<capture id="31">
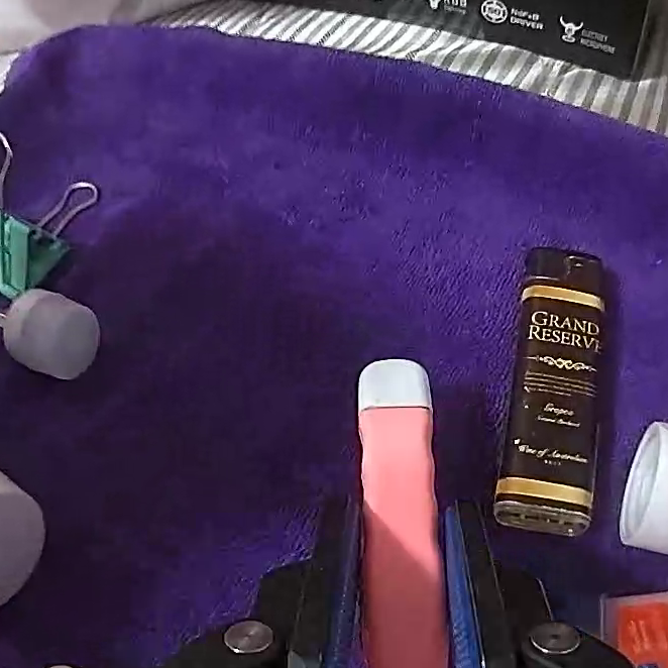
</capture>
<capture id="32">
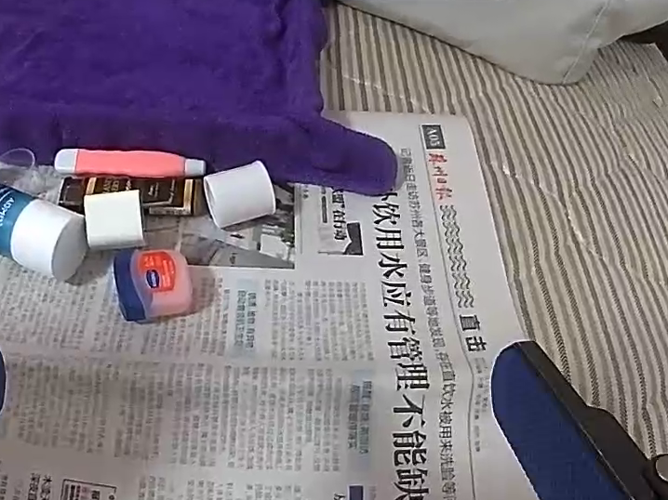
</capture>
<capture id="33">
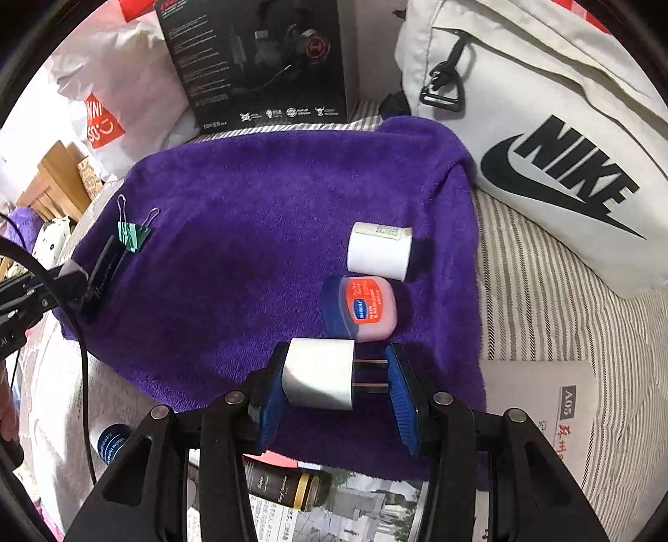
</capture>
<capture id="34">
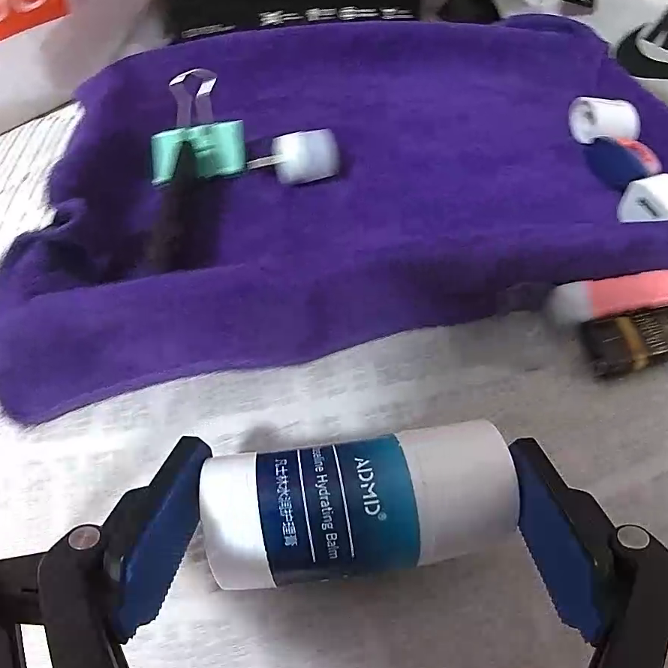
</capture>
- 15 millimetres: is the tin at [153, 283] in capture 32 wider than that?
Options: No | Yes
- Yes
